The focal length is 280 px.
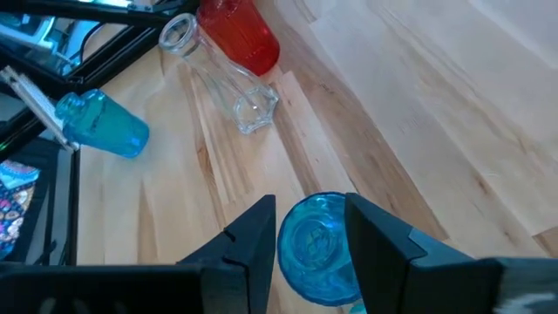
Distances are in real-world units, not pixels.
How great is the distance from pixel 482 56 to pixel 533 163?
103mm

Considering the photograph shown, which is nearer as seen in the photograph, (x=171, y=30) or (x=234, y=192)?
(x=171, y=30)

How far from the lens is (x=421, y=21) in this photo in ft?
0.933

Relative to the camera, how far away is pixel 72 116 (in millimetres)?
329

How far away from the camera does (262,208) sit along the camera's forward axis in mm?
90

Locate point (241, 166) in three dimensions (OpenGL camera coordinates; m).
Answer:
(-0.046, -0.009, -0.311)

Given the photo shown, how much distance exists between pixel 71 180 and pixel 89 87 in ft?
0.566

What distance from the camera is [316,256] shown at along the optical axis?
147 mm

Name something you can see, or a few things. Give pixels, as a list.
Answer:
- blue glass (316, 247)

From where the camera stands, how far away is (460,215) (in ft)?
0.691

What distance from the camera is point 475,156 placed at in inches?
8.68

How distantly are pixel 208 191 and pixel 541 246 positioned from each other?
0.287 m

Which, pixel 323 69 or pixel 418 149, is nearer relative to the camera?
pixel 418 149

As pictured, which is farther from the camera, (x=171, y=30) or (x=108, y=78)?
(x=108, y=78)

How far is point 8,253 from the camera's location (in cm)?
164.9

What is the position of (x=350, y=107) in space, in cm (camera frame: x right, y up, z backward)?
(6.5, 5.0, -28.2)

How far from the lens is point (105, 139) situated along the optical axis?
0.351 m

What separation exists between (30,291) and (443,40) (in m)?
0.322
